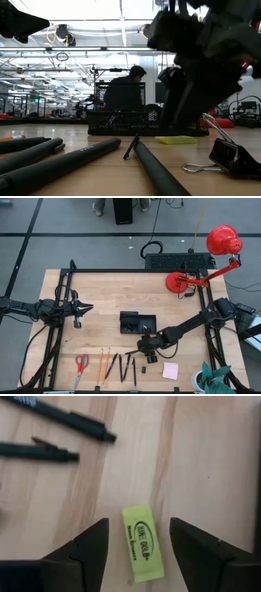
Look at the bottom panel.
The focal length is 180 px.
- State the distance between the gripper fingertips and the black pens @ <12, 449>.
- About 10.2 centimeters straight-line.
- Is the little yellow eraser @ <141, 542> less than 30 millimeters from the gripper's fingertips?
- yep
